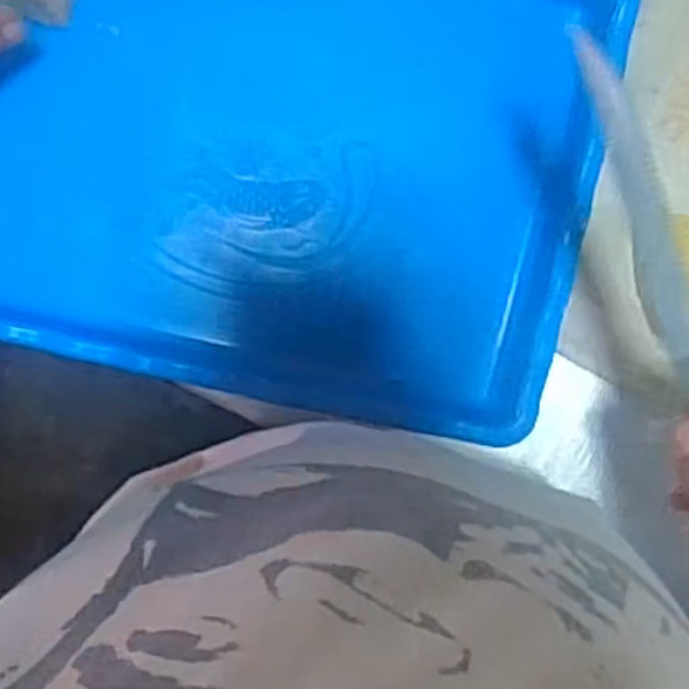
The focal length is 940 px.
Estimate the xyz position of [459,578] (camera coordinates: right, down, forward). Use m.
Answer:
(0.038, 0.080, 0.325)

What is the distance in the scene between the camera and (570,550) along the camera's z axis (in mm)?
369

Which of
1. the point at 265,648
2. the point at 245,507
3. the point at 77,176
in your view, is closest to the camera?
the point at 265,648

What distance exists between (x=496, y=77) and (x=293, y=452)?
0.28 metres

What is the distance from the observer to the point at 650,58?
589 millimetres

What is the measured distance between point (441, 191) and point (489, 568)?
0.29 meters

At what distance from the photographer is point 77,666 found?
253 millimetres

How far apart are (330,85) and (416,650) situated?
382 millimetres

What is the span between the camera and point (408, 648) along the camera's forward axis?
0.907 ft

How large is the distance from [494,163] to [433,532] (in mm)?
295

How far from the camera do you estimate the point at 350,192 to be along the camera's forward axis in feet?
1.90

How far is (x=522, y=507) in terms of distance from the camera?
0.39m

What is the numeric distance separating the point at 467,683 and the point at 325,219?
35.8cm

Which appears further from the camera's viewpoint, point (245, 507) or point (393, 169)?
point (393, 169)

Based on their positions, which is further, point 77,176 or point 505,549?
point 77,176

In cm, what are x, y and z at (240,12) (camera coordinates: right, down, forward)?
(-6.3, -19.6, 55.9)

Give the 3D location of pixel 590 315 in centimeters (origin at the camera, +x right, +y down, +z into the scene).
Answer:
(14.6, -1.7, 59.5)

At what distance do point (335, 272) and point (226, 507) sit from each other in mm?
254

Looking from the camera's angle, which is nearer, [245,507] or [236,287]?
[245,507]

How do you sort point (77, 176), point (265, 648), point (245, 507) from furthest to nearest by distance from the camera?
point (77, 176), point (245, 507), point (265, 648)

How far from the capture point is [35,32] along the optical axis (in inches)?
21.37

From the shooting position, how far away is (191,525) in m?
0.34

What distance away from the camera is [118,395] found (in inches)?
57.83
